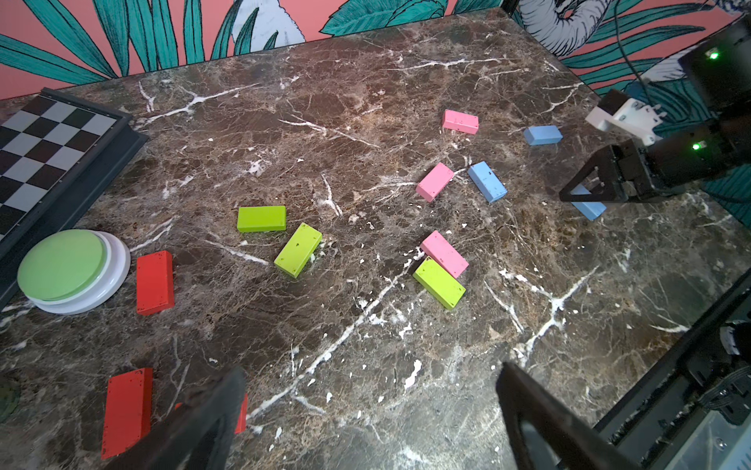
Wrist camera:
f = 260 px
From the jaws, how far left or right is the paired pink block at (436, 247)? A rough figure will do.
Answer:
Probably 9 centimeters to the right.
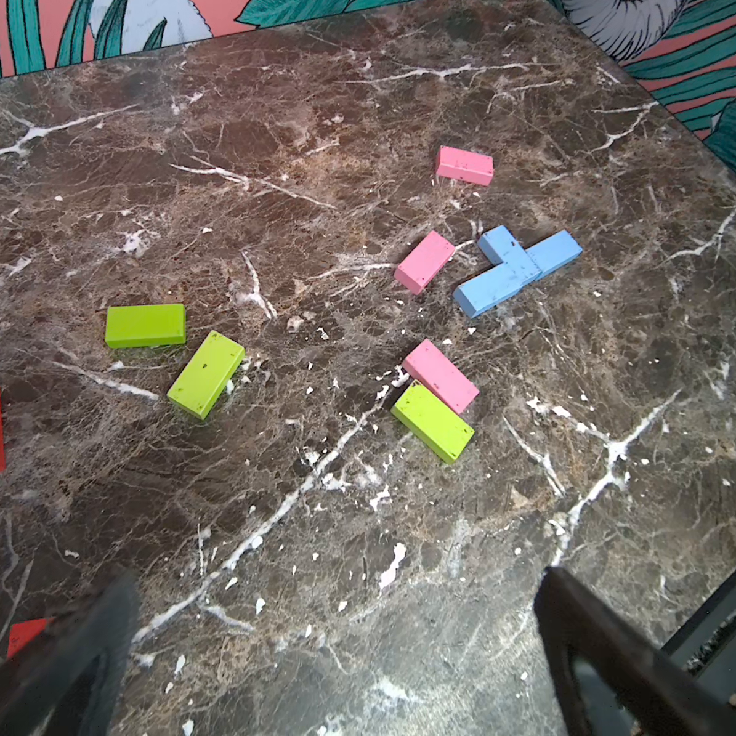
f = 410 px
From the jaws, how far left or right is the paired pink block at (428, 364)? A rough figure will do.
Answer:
Probably 8 centimeters to the right.
